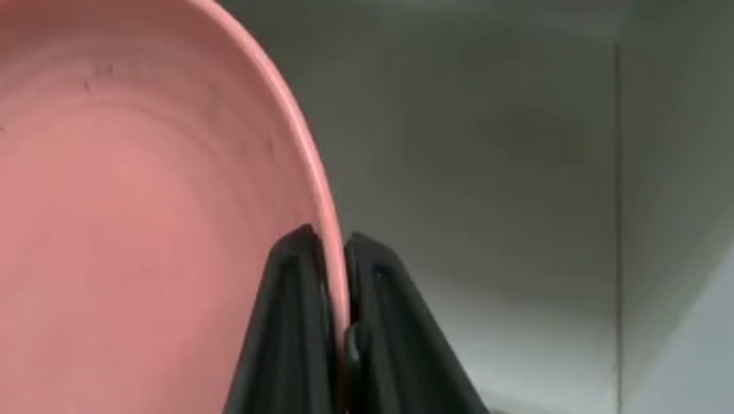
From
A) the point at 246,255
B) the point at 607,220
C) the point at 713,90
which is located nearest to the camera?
the point at 246,255

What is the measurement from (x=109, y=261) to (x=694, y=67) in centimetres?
39.9

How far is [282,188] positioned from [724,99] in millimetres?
316

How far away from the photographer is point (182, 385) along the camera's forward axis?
146mm

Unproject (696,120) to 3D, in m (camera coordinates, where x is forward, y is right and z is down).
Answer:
(0.416, 0.183, -0.047)

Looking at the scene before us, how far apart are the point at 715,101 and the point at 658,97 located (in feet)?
0.428

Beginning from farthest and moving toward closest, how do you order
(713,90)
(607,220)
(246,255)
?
1. (607,220)
2. (713,90)
3. (246,255)

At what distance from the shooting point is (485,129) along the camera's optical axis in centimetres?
60.6

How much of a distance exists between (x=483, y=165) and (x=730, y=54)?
0.211 meters

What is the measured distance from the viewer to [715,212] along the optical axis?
351mm

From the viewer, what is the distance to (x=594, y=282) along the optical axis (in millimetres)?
482

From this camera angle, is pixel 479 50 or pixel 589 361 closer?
pixel 589 361

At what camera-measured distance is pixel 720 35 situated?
41.7cm

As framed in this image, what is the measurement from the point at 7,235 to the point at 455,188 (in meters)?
0.405

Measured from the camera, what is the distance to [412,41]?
2.306ft

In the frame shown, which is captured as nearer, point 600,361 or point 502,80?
point 600,361

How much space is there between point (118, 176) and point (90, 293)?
0.097 feet

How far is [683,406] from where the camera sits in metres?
0.318

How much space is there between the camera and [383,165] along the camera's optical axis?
21.88 inches

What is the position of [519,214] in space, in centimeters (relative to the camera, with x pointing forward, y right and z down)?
(52.8, 11.0, 0.7)

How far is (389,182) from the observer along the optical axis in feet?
1.775

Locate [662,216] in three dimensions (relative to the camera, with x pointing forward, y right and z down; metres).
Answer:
(0.432, 0.173, 0.007)

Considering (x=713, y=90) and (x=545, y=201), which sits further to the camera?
(x=545, y=201)
